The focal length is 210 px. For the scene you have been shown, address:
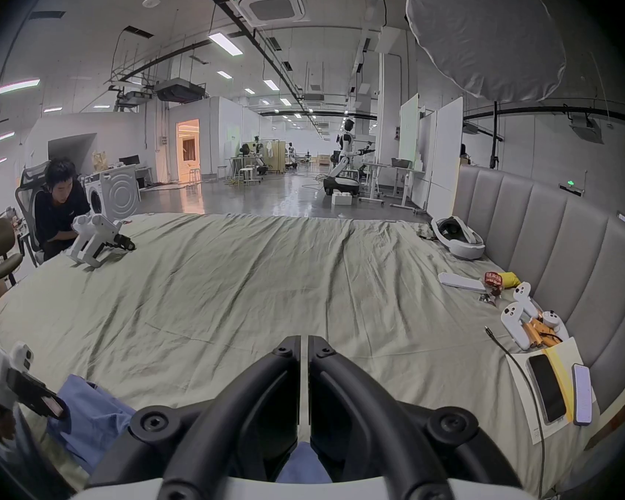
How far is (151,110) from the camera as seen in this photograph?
4.55 meters

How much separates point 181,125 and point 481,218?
834.6 centimetres

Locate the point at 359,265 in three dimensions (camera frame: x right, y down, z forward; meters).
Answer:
(0.134, 0.043, 0.584)

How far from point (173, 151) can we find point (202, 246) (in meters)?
7.61

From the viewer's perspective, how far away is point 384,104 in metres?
4.56

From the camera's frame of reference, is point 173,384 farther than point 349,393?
Yes

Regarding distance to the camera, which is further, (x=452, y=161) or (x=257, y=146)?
(x=257, y=146)

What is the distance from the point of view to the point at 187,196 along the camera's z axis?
4145 mm

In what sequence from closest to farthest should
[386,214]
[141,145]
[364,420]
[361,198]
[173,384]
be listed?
1. [364,420]
2. [173,384]
3. [386,214]
4. [361,198]
5. [141,145]

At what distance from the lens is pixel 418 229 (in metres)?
0.90

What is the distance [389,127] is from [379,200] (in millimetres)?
2737

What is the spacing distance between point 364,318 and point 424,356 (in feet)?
0.46

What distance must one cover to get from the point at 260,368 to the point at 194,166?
7973mm

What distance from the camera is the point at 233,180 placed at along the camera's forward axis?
5.48m

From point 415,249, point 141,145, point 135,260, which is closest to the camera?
point 135,260

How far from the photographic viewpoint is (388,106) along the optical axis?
4562 mm

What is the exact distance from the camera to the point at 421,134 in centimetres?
318.6

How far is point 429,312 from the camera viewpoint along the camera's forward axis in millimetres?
405

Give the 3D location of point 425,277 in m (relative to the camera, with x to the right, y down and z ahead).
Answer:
(0.318, 0.076, 0.533)

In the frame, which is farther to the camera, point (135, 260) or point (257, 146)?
point (257, 146)

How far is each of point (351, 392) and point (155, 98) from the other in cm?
850.6

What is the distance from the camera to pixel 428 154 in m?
2.95

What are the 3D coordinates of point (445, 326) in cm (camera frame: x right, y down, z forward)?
(27.9, 15.8, 36.3)
